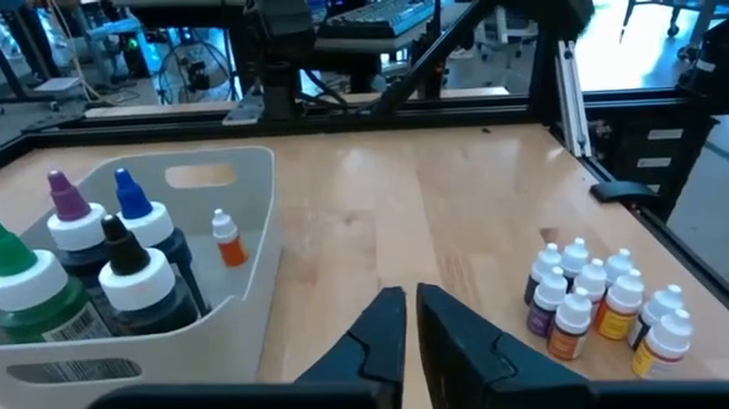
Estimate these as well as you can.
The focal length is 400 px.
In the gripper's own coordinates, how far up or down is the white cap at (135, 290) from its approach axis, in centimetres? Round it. down by 3 cm
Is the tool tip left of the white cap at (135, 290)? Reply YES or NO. NO
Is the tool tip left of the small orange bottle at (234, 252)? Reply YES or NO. NO
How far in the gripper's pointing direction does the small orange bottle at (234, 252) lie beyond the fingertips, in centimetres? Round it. 20 cm
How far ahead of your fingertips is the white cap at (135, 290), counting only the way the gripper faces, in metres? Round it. 0.05 m
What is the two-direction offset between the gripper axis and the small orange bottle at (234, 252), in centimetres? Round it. left by 12 cm and down by 7 cm
